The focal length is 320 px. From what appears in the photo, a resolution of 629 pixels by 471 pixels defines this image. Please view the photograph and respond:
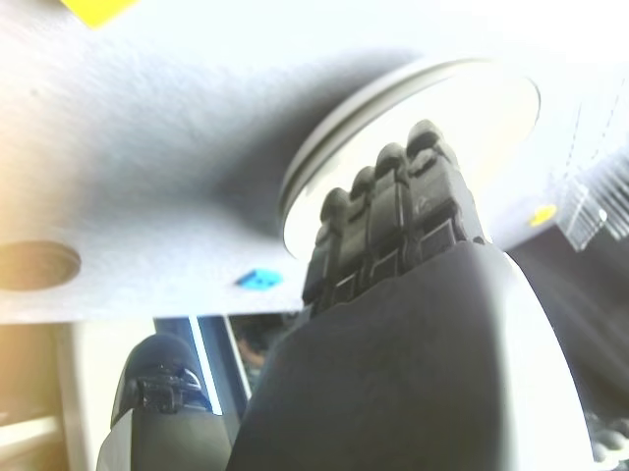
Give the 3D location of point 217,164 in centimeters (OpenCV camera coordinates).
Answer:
(-6.7, -4.9, 18.3)

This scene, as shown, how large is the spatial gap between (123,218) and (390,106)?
0.161 m

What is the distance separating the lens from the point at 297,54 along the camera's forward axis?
0.146 metres

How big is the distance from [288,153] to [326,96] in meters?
0.042

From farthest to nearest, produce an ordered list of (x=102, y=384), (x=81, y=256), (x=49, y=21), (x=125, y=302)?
(x=102, y=384) > (x=125, y=302) > (x=81, y=256) > (x=49, y=21)

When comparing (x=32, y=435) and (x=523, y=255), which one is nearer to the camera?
(x=32, y=435)

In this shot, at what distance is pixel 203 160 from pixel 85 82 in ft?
0.205

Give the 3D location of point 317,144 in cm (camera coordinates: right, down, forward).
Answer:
(-0.9, -5.3, 16.2)

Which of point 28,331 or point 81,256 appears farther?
point 28,331

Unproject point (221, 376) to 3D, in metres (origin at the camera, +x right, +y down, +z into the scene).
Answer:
(-0.212, 0.233, 0.600)

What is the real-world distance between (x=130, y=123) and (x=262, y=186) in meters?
0.088

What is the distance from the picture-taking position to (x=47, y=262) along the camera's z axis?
0.616ft

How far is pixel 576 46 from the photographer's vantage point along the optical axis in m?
0.228

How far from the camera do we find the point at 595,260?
0.816 metres

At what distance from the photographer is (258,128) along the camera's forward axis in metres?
0.173

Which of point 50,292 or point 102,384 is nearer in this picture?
point 50,292

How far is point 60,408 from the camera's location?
1.771 feet

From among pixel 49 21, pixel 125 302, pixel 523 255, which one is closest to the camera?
pixel 49 21

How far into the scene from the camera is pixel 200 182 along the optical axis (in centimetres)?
18.9

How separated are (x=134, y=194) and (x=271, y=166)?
0.255 ft

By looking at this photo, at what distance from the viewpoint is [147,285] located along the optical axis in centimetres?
26.4

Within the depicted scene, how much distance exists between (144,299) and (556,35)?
372mm

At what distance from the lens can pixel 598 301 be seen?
32.39 inches
